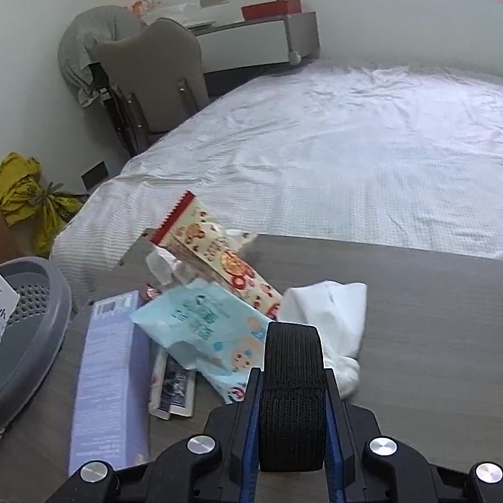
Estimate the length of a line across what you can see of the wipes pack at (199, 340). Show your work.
Actual size ≈ 5.7 cm
Opposite edges: (180, 364), (236, 296)
Size in the image = √((236 - 180)² + (364 - 296)²) = 88 px
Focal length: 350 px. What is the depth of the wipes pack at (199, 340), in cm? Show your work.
Depth = focal length · actual size / size in the image = 350 · 5.7 / 88 = 22.7 cm
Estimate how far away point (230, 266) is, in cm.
23.1
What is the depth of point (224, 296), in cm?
21.9
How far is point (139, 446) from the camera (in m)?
0.185
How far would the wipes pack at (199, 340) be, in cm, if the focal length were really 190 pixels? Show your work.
Depth = focal length · actual size / size in the image = 190 · 5.7 / 88 = 12.3 cm
